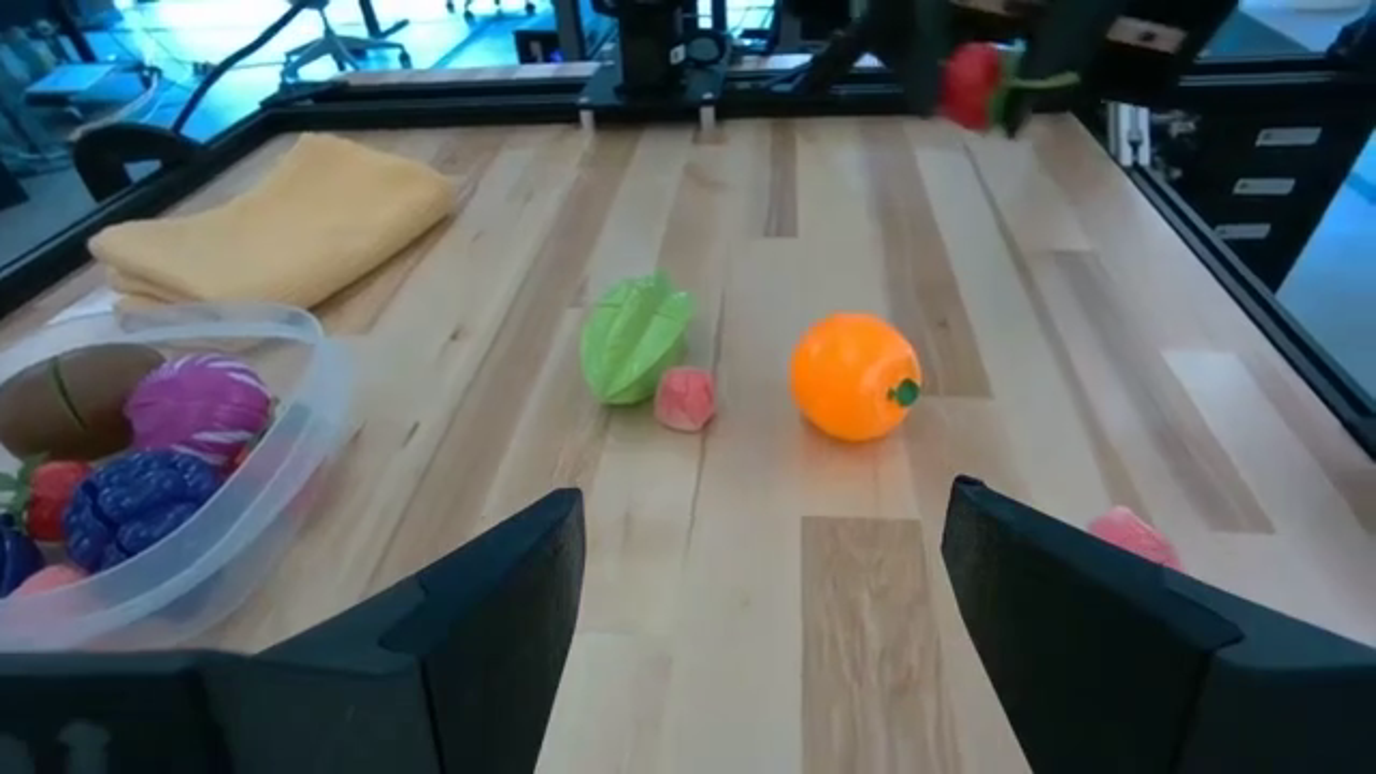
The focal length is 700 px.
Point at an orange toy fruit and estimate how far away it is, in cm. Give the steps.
Location: (852, 368)
Edge pixels: (792, 377), (921, 377)
Apparent size = 921 − 792 = 129 px
Actual size ≈ 5.5 cm
Distance from the camera = focal length × actual size ÷ apparent size = 700 × 5.5 ÷ 129 = 29.8 cm
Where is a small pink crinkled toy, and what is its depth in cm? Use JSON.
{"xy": [198, 409], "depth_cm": 28.3}
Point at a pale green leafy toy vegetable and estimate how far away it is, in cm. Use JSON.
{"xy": [641, 312], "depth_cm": 33.6}
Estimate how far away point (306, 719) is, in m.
0.044
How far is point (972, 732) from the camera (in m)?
0.218
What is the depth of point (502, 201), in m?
0.530
